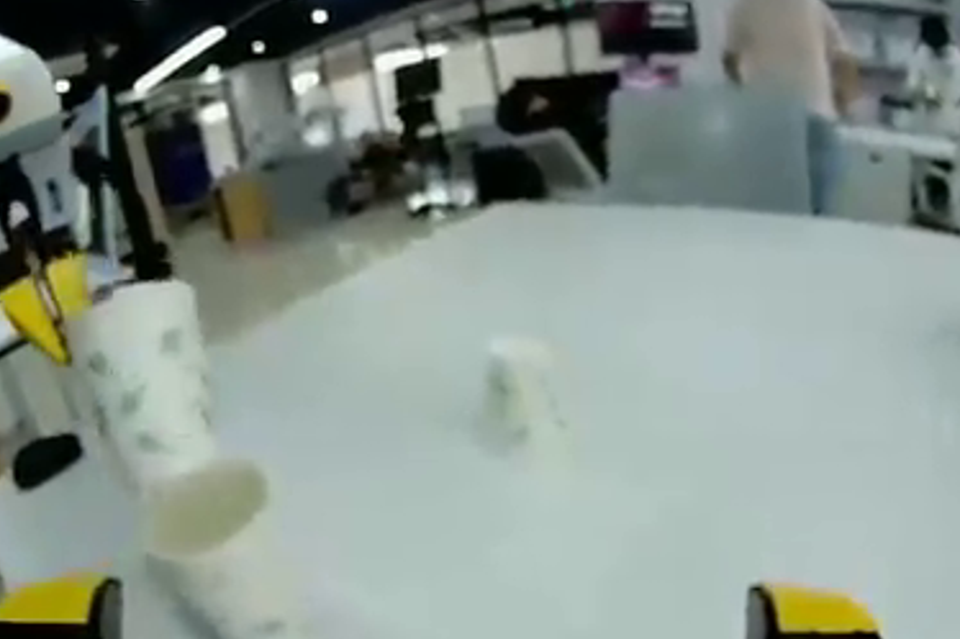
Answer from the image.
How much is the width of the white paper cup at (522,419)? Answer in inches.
2.1in
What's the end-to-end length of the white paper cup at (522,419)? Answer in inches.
3.3in
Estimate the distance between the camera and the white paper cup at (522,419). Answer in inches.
15.1in
